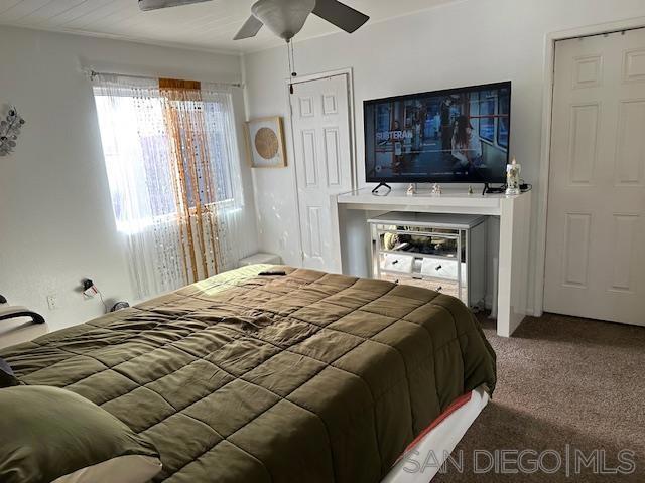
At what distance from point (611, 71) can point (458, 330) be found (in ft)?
7.30

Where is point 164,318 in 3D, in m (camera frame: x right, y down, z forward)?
(-0.76, 0.37, 2.21)

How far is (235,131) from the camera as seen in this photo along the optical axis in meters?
4.85

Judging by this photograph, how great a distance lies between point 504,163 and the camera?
328 cm

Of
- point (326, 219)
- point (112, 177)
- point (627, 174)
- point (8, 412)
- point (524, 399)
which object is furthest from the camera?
point (326, 219)

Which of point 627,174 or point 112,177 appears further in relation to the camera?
point 112,177

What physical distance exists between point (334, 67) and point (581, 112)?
2.11m

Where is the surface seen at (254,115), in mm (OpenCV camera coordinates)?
(-728, -1354, 4949)

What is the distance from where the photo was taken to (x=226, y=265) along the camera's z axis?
488 centimetres

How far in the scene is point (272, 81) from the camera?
4727 mm

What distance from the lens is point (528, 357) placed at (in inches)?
116

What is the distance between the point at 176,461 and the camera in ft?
3.96

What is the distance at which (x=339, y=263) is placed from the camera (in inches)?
158

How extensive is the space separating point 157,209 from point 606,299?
368cm

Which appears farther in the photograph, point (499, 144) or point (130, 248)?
point (130, 248)

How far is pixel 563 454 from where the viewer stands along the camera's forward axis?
2.08 metres

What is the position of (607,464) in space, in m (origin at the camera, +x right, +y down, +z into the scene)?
(1.23, 0.97, 2.00)

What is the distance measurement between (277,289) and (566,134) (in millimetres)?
2350

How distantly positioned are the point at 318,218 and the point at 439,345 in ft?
9.64

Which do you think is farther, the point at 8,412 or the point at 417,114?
the point at 417,114

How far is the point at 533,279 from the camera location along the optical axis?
11.6ft

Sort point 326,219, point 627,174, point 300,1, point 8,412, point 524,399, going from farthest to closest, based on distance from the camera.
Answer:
point 326,219, point 627,174, point 524,399, point 300,1, point 8,412

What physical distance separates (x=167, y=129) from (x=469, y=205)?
2.70 m
